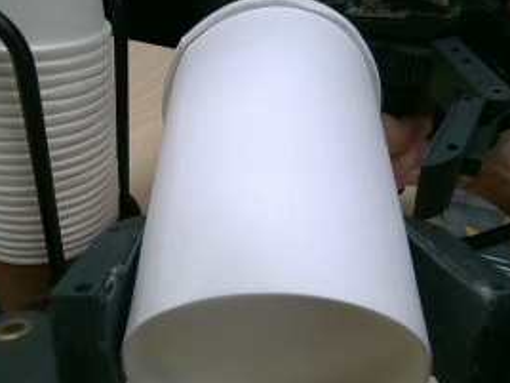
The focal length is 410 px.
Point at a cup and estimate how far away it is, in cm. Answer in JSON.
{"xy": [274, 199], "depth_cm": 6.6}
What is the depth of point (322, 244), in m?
0.06
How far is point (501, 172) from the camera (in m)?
0.25
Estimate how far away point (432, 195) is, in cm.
11.9
